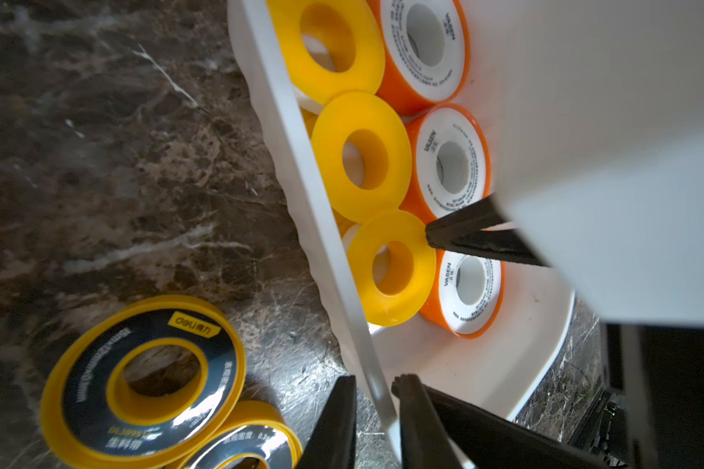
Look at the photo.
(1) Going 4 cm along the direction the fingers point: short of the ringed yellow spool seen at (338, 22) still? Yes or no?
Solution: yes
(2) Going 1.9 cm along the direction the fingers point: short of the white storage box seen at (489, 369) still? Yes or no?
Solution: yes
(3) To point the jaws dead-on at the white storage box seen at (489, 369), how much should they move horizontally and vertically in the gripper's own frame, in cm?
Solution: 6.7 to the right, 5.1 down
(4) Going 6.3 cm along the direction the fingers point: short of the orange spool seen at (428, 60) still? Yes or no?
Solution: yes
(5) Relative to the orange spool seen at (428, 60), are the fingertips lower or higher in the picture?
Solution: lower
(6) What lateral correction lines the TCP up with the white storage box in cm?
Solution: 6.7 to the right
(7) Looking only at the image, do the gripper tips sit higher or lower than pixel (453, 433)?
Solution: higher
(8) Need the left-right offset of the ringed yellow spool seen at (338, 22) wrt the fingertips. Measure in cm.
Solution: 1.8 to the left
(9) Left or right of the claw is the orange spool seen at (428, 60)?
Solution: right
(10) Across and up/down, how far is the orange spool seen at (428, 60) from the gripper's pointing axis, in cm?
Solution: 3.1 to the right, 10.4 up
